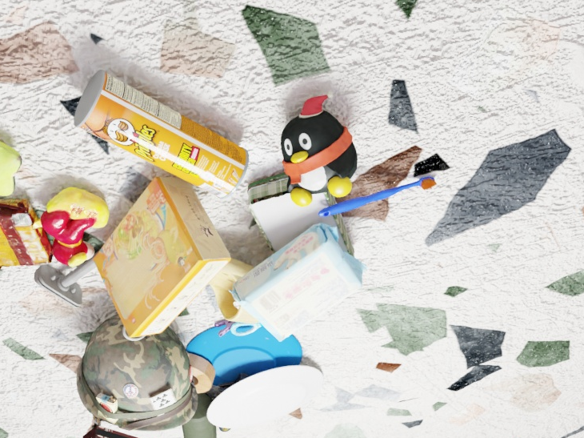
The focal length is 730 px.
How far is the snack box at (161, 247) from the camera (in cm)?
105.6
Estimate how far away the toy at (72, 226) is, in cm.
106.6
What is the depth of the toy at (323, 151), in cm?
94.4
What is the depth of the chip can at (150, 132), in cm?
93.3
